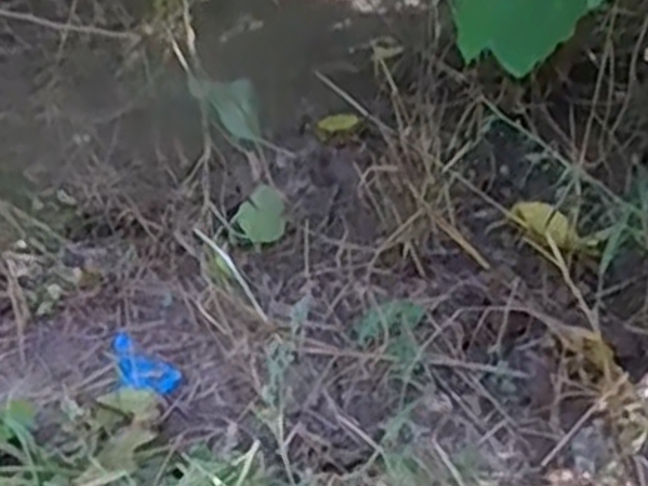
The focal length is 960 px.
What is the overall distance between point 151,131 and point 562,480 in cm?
97.0

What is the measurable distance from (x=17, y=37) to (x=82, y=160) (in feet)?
2.582

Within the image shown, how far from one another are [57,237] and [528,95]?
0.838 m

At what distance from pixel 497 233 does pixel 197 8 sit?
3.529 ft

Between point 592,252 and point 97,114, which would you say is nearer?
point 592,252

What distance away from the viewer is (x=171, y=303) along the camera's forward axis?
4.657 feet

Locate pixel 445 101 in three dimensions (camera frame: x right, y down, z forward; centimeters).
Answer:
(19.8, -23.1, 156.0)

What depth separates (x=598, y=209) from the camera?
1478mm

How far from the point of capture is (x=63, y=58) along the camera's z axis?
79.97 inches

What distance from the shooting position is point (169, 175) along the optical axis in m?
1.724

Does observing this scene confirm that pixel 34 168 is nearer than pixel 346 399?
No

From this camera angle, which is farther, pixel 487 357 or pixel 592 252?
pixel 592 252

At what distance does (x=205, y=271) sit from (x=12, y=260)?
33.5cm

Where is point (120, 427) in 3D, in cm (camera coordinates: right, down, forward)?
(-24.9, 22.7, 117.0)

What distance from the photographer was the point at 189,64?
1.281 meters

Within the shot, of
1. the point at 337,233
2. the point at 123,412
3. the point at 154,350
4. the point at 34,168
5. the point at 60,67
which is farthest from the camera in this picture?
the point at 60,67

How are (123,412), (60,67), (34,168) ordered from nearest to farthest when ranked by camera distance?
(123,412)
(34,168)
(60,67)

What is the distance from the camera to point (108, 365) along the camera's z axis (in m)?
1.298

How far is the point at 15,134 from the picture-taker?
180.2 centimetres

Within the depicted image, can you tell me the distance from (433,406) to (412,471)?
0.265 m

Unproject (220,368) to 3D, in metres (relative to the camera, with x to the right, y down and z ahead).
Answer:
(-0.142, 0.171, 1.305)

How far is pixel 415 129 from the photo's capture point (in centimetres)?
157.0

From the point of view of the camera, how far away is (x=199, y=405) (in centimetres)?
122.3
